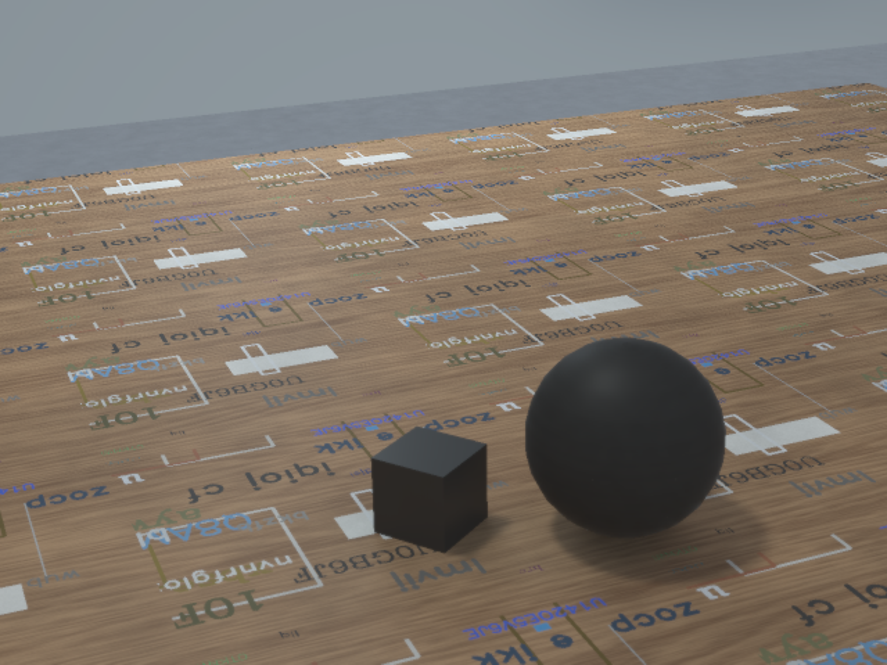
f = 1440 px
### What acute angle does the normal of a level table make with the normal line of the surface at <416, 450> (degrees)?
0°

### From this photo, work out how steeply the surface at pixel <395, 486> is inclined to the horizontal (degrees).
90°

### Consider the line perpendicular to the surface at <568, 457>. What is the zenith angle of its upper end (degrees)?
79°

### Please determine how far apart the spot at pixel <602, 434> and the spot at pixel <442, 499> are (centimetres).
5.9 centimeters

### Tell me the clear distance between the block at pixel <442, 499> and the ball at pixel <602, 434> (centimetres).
1.3 centimeters

